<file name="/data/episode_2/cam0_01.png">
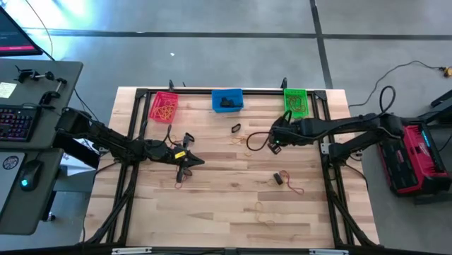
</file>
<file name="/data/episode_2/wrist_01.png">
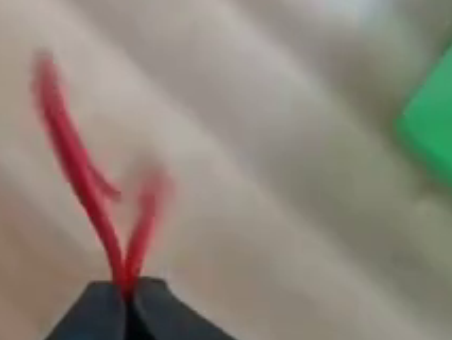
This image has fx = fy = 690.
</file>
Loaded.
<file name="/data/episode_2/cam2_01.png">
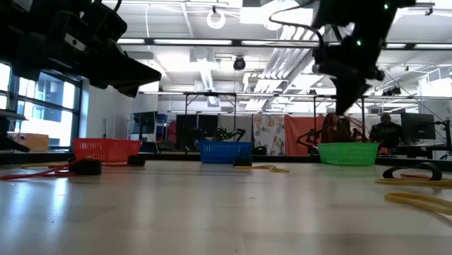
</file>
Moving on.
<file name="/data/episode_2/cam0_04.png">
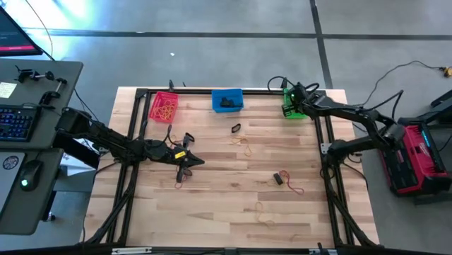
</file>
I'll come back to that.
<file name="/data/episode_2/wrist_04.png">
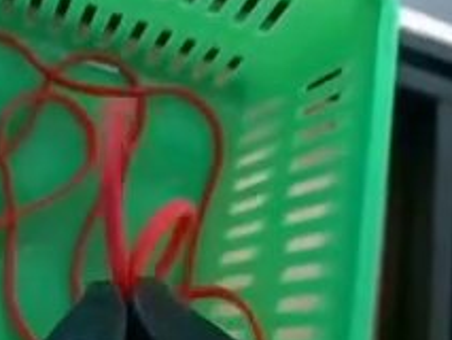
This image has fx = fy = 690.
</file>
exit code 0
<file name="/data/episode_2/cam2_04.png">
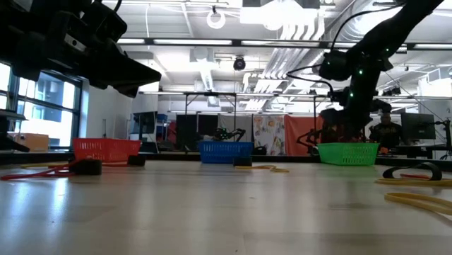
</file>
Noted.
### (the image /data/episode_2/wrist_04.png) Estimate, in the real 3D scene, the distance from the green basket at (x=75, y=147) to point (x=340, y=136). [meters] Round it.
0.07 m

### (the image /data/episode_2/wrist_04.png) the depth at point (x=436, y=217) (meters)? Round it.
0.21 m

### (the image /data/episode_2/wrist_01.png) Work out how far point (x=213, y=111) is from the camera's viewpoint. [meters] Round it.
0.24 m

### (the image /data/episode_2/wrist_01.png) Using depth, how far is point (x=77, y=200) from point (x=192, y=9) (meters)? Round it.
0.08 m

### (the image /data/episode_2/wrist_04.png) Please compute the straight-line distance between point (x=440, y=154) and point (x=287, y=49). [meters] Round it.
0.06 m

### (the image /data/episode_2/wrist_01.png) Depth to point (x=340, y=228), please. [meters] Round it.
0.26 m

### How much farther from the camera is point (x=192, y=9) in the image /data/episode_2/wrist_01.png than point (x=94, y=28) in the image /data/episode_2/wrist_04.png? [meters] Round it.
0.06 m

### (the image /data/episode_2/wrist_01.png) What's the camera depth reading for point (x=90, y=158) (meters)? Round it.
0.22 m

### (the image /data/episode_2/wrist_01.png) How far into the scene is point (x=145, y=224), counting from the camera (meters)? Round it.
0.22 m

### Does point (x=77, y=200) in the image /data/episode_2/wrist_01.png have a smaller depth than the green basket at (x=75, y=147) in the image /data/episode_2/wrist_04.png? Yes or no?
no

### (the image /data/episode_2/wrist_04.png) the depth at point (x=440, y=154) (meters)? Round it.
0.21 m

